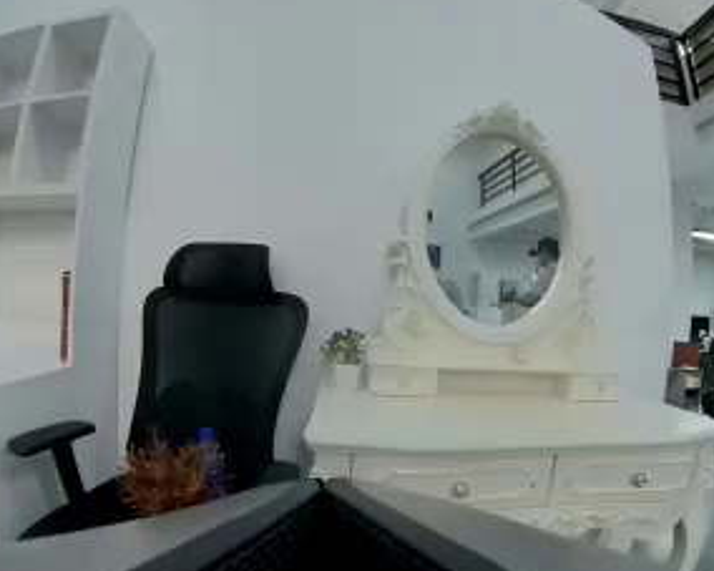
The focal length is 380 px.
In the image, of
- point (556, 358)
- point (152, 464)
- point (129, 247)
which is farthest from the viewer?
point (129, 247)

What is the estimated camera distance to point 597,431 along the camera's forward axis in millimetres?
719

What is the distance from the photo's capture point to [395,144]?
115.4 cm

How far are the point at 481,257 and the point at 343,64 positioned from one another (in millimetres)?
776

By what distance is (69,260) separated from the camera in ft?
3.922

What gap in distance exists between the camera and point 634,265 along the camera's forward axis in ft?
3.615

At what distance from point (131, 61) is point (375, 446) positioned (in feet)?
4.615

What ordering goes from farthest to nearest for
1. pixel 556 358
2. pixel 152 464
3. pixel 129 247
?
pixel 129 247 > pixel 556 358 > pixel 152 464

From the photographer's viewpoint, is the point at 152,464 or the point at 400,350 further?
the point at 400,350

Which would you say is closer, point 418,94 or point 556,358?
point 556,358

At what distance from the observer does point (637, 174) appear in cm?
113.0

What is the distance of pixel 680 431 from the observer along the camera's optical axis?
2.270ft

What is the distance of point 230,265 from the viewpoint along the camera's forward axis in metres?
1.044

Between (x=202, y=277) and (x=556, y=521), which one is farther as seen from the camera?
(x=202, y=277)

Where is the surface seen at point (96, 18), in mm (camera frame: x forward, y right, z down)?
(972, -862, -912)

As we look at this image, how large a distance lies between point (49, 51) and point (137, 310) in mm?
978

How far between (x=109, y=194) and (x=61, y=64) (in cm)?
58.5

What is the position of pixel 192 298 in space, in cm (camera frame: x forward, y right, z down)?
(105.8, -48.5, 3.5)

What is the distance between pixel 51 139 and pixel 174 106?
0.459 m

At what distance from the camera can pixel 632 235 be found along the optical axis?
111.1 cm

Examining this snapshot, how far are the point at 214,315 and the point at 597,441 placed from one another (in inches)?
39.06

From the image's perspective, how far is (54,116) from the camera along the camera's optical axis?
1.032 m

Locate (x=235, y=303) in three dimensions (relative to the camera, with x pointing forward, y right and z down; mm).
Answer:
(1048, -348, 49)
